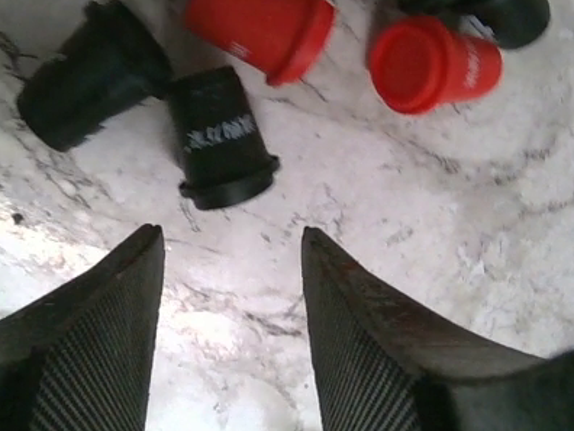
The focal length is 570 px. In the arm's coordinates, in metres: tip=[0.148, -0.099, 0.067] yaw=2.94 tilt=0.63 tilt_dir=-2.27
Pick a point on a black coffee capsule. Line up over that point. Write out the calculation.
Black coffee capsule: pixel (229, 167)
Where the gripper would land: (178, 186)
Offset right in the image ≈ 0.016 m
Offset up in the image ≈ 0.005 m
Image right, in the arm's axes = (cos(yaw), sin(yaw)) = (cos(2.94), sin(2.94)) = (-0.980, 0.200)
Image up, in the arm's axes = (-sin(yaw), cos(yaw)) = (-0.200, -0.980)
Move = offset right * image right + offset up * image up = 0.016 * (-0.980, 0.200) + 0.005 * (-0.200, -0.980) = (-0.017, -0.002) m
Goal = tip + move = (0.148, -0.099) + (-0.017, -0.002) = (0.131, -0.101) m
Length of the move = sqrt((-0.017)^2 + (-0.002)^2) = 0.017 m
Lined up already (within 0.02 m)? 0.017 < 0.02, so yes
